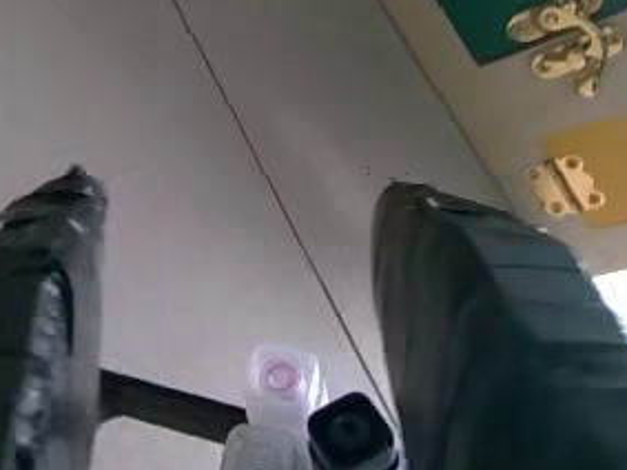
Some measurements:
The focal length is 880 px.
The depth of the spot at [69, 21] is 7.8 inches.
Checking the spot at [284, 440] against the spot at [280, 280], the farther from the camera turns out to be the spot at [280, 280].
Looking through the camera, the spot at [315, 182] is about 10.6 inches away.
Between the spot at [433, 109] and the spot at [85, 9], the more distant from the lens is the spot at [433, 109].
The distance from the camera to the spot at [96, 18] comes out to 8.1 inches.
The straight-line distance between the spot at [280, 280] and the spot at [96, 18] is 3.4 inches.
